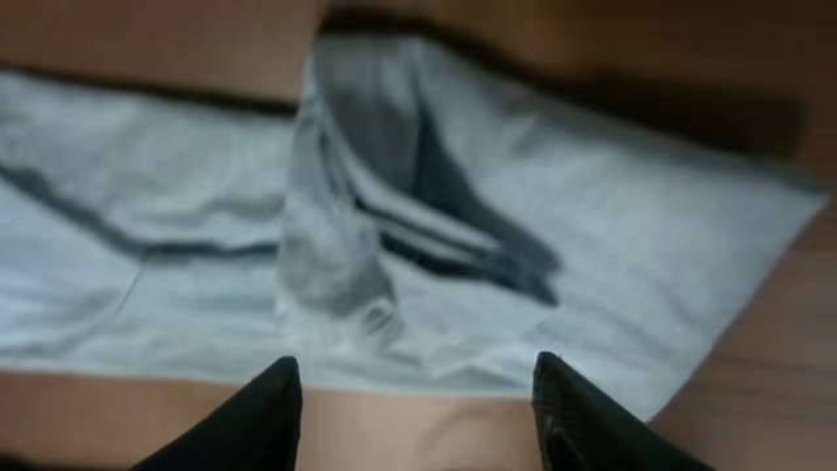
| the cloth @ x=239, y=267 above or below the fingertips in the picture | Above |
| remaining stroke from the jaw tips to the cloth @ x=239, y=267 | 10 cm |
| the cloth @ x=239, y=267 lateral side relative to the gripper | Left |
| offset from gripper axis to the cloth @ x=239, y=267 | Left 8 cm / down 3 cm |
